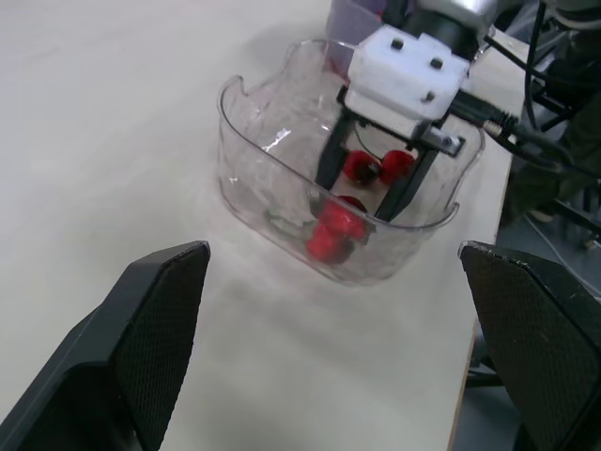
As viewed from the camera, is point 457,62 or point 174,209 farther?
point 174,209

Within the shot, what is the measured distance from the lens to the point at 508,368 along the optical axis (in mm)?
78

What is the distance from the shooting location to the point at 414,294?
0.801 ft

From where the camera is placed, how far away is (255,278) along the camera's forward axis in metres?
0.220

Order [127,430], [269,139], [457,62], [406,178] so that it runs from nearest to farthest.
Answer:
[127,430], [457,62], [406,178], [269,139]

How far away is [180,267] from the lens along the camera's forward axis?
7.9cm

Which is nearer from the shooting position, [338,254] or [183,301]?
[183,301]

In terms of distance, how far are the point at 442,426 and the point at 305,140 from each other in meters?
0.226

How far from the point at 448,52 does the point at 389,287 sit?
14.1 cm

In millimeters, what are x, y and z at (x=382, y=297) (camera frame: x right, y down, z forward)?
(52, 46, 236)

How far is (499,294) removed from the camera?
8.2 cm

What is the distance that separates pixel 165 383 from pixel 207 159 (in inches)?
8.42

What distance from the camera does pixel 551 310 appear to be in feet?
0.213

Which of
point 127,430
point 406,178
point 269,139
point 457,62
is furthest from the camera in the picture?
point 269,139

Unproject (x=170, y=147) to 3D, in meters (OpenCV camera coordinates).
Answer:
(-0.094, -0.056, 0.265)

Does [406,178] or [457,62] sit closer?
[457,62]

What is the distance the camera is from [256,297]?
213mm

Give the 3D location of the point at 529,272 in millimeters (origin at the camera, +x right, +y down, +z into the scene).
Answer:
(45, 9, 73)

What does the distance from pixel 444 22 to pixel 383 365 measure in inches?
7.35

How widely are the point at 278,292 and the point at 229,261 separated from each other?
3.5 centimetres

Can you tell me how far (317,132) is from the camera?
0.324m

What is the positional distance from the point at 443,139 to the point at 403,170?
0.099m

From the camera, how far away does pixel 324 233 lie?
21.8 centimetres
